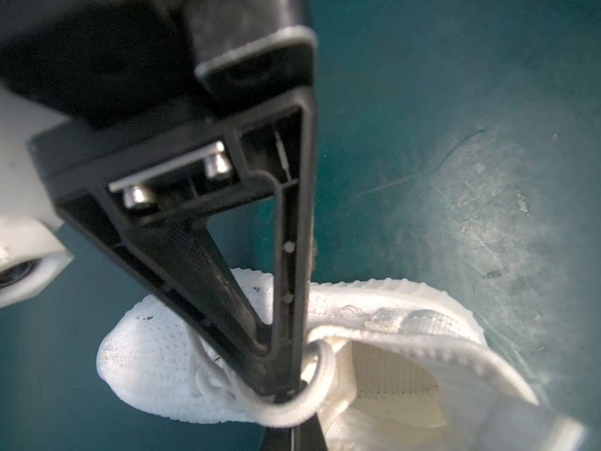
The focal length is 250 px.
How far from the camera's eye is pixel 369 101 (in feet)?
0.65

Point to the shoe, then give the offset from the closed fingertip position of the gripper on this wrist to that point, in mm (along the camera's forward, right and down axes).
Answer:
(153,352), offset (70, -94, 22)

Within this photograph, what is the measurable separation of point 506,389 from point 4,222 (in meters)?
0.15

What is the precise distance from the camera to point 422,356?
81 millimetres

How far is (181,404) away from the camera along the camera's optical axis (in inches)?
5.86

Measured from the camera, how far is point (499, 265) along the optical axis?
0.516 feet

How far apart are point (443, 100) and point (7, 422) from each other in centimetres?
45.0

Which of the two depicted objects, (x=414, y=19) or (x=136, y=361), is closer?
(x=136, y=361)

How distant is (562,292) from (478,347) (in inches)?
5.12

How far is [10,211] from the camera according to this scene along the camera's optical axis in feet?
0.24

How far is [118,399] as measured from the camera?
0.19m

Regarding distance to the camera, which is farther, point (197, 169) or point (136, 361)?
point (136, 361)

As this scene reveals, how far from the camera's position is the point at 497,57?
185 millimetres

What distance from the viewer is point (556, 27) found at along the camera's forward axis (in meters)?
0.18

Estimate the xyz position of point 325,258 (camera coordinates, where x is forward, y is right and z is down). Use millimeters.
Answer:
(181, 17, 23)

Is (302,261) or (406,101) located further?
(406,101)

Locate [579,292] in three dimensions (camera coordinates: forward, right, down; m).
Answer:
(0.148, 0.159, 0.036)

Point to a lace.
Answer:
[309, 410]

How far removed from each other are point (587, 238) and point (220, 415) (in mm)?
238
